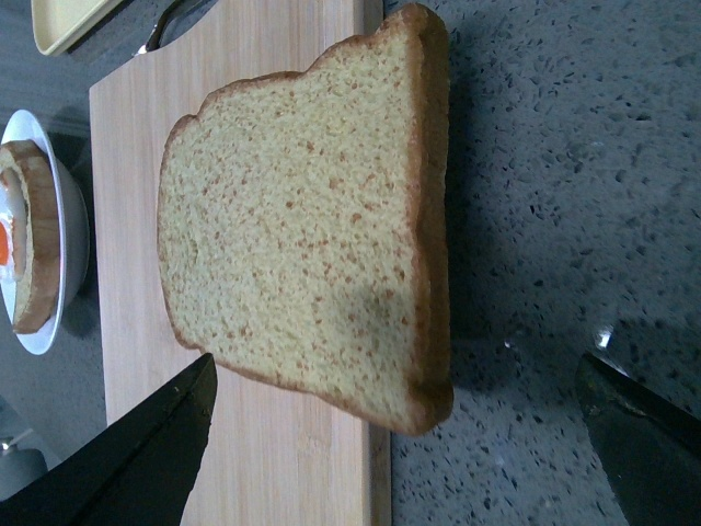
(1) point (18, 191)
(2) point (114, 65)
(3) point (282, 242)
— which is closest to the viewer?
(3) point (282, 242)

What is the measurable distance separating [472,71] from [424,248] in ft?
0.19

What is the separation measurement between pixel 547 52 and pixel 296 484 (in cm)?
17.4

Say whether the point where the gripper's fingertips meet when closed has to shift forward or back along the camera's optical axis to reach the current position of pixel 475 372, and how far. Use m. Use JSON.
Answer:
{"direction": "forward", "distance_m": 0.035}

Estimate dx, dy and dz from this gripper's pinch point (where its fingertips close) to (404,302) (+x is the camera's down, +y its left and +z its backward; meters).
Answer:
(-0.013, -0.007, -0.017)

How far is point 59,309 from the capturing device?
30.5 centimetres

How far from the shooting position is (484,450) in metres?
0.14

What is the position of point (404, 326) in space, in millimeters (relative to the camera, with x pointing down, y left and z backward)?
(15, -14, -118)

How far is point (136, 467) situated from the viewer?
6.9 centimetres

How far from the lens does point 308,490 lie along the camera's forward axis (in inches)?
6.69

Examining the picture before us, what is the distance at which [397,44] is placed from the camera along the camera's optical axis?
11.4cm

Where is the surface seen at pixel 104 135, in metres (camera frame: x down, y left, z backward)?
(-0.086, 0.159, -0.279)

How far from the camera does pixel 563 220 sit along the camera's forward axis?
11.6 centimetres

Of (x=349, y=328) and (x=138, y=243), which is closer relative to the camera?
(x=349, y=328)

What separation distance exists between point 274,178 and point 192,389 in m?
0.09

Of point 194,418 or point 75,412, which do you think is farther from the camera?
point 75,412

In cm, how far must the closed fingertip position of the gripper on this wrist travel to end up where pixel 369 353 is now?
2.7

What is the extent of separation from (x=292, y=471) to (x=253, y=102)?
0.14 metres

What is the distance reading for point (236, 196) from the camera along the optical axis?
0.536 ft

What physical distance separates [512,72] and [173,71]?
0.17 metres

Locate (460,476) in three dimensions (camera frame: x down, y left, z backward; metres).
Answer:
(0.068, -0.036, -0.141)

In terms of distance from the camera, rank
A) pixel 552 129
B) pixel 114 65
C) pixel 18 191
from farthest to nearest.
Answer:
1. pixel 18 191
2. pixel 114 65
3. pixel 552 129

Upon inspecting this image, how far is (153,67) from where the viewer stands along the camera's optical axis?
0.758 feet

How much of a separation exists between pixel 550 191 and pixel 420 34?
0.05 meters

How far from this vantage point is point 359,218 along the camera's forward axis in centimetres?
12.7

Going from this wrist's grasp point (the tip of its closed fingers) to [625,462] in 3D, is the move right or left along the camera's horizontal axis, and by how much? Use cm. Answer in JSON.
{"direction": "right", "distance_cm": 4.6}
